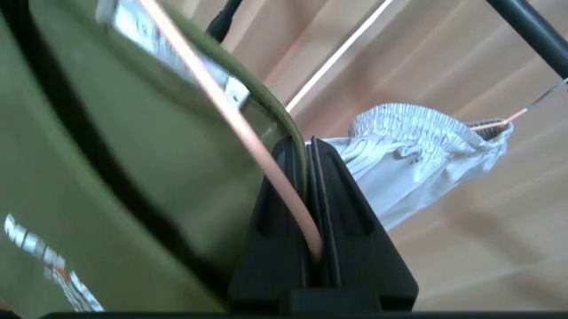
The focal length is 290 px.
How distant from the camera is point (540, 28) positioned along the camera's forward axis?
279 millimetres

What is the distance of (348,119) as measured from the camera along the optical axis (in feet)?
2.355

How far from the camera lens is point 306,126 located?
76.9 cm

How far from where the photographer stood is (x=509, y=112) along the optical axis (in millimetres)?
496

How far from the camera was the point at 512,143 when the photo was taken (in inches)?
19.11
